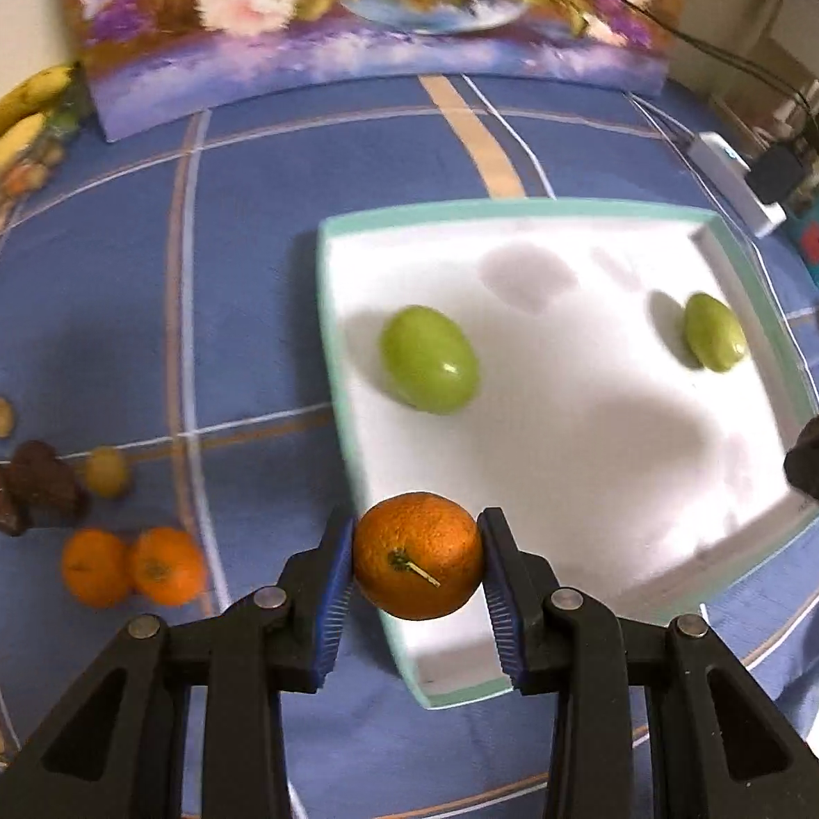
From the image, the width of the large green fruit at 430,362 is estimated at 3.7 cm.
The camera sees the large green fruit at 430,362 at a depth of 17.5 cm.
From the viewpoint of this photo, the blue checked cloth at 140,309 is 21.1 cm away.
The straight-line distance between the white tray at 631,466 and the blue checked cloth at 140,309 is 29.1 cm.
